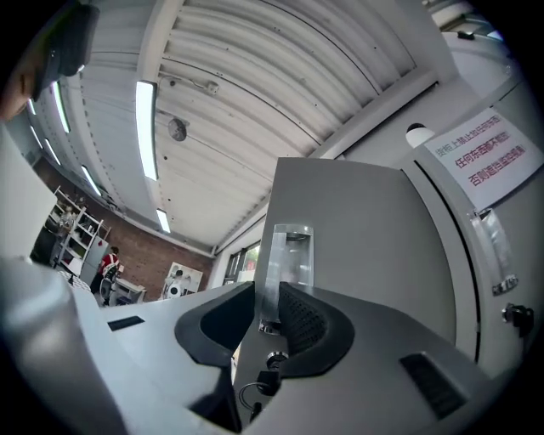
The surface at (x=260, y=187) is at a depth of 172cm.
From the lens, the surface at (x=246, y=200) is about 198cm away.
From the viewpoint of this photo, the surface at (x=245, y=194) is 189cm away.
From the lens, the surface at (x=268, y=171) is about 150cm away.
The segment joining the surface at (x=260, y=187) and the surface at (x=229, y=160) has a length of 54cm.
